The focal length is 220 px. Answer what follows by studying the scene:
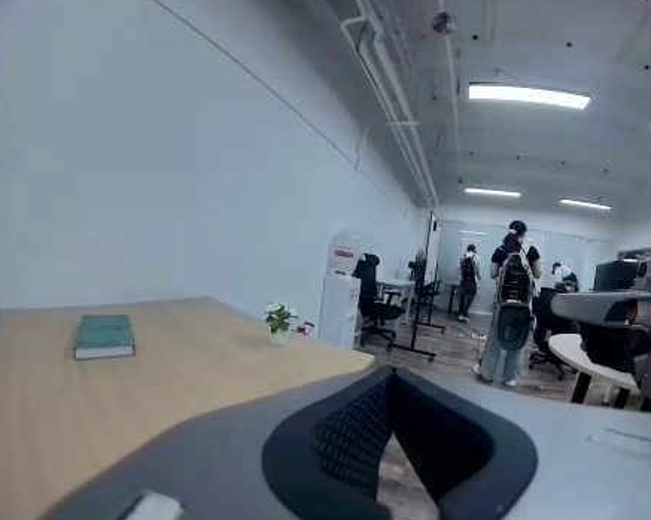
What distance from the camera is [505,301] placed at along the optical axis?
1.612 meters

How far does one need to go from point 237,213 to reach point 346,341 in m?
1.583

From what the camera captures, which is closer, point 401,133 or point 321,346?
point 321,346

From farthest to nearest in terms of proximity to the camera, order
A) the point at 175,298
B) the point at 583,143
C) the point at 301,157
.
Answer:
the point at 583,143 → the point at 301,157 → the point at 175,298

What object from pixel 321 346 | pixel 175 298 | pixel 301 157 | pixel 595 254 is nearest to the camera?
pixel 321 346

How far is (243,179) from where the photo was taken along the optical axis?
135.6cm

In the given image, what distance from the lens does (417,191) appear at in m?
4.775

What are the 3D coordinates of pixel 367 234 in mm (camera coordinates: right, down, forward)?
(539, -338, 2937)

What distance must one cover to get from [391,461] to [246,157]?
190.7 centimetres

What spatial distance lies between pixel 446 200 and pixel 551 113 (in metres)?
2.564

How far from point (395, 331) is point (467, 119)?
348.0 centimetres

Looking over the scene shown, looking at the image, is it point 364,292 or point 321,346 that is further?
point 364,292

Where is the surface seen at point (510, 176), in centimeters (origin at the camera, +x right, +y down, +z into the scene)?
(376.3, -184.3, 356.1)

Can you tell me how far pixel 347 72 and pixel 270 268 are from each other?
2105 mm

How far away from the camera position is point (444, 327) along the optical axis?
10.557 feet

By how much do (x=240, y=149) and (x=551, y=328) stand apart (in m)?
3.308

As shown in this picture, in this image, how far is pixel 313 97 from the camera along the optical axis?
1.693 metres

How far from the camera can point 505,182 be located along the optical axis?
3610mm

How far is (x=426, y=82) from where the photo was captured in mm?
2418

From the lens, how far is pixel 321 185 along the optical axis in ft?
6.570

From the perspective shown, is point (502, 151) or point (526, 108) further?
point (502, 151)

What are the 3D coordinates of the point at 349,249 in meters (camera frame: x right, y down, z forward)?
(0.227, -0.102, 2.200)

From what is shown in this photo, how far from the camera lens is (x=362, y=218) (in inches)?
110.07
